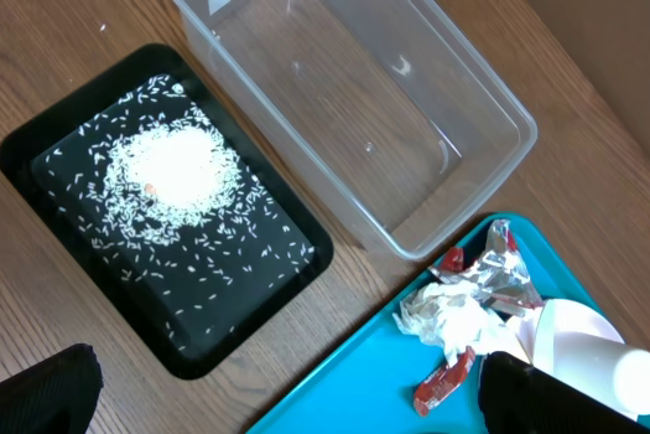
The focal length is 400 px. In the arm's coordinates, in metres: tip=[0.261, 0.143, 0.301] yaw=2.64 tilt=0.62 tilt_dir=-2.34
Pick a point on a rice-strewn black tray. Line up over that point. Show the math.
Rice-strewn black tray: pixel (17, 155)
Going straight down, the gripper lands at: (230, 301)
Error right in the picture ≈ -0.195 m
Error up in the picture ≈ 0.128 m
Picture right, in the arm's axes = (cos(yaw), sin(yaw)) = (cos(2.64), sin(2.64)) = (-0.877, 0.481)
Picture up, in the arm's axes = (-sin(yaw), cos(yaw)) = (-0.481, -0.877)
Move = error right × picture right + error up × picture up = -0.195 × (-0.877, 0.481) + 0.128 × (-0.481, -0.877) = (0.109, -0.206) m
New position = tip + move = (0.261, 0.143) + (0.109, -0.206) = (0.370, -0.063) m
Distance to move = √(0.109² + (-0.206)²) = 0.233 m
Lined up to begin with (within 0.02 m)? 0.233 ≥ 0.02, so no
